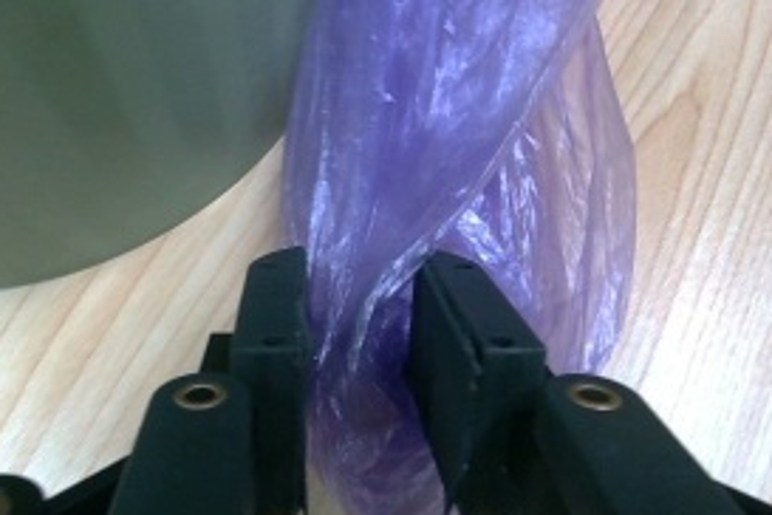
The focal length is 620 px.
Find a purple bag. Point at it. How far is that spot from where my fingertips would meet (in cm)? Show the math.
Where the fingertips would meet: pixel (363, 335), depth ~ 11.4 cm
Purple bag: pixel (459, 145), depth ~ 10.7 cm
Ahead = object depth - fingertip depth = 10.7 - 11.4 = -0.7 cm
Right of the fingertips ~ 1.6 cm
Down from the fingertips ~ -3.4 cm
Total distance = sqrt(ahead**2 + right**2 + down**2) = sqrt((-0.7)**2 + 1.6**2 + (-3.4)**2) = 3.8 cm
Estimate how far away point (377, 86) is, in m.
0.111
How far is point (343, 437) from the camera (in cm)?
9.3
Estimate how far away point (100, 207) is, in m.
0.119
